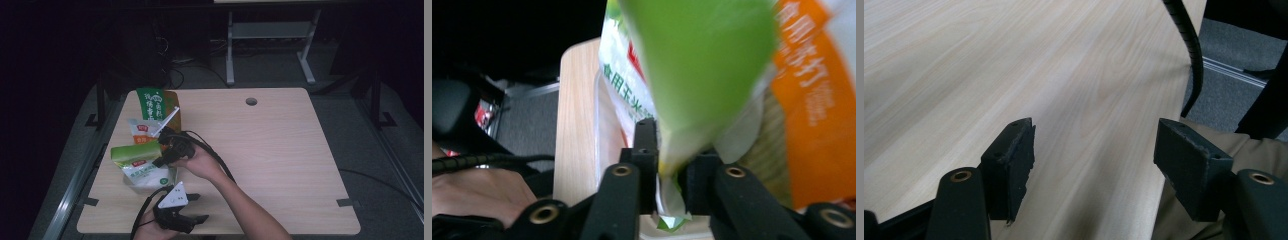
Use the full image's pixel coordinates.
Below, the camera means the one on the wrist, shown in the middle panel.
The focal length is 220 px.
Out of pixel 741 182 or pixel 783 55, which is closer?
pixel 741 182

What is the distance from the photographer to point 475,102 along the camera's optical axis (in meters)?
0.298

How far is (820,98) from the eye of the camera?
107 mm

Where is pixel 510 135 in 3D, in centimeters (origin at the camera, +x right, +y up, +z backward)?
(-71.1, -8.1, -116.8)

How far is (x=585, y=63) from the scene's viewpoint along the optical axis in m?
0.329

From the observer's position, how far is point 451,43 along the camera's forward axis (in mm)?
882

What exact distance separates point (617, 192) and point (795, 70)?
0.392 feet

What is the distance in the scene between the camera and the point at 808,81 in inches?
4.47

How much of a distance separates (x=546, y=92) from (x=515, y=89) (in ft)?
0.753

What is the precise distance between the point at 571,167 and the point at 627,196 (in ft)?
0.719

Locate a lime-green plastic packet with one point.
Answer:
(698, 63)

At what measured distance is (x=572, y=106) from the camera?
0.982 ft

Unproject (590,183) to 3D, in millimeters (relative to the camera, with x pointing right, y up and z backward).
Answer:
(-59, -71, -246)

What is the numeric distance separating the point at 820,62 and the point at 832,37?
0.012 meters

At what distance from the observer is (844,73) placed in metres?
0.098

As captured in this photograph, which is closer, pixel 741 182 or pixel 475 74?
pixel 741 182

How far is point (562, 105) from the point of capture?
0.304 m

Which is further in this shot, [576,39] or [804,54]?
[576,39]
